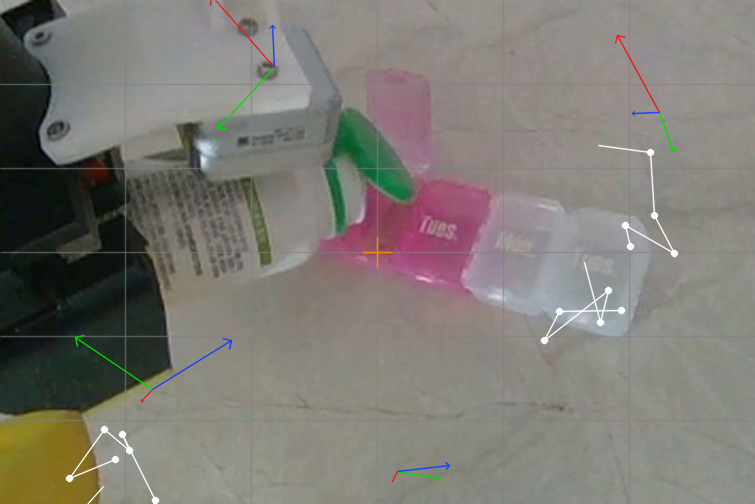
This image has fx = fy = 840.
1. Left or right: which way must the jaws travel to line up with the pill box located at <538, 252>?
Right.
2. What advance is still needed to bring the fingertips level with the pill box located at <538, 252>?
Around 176mm.
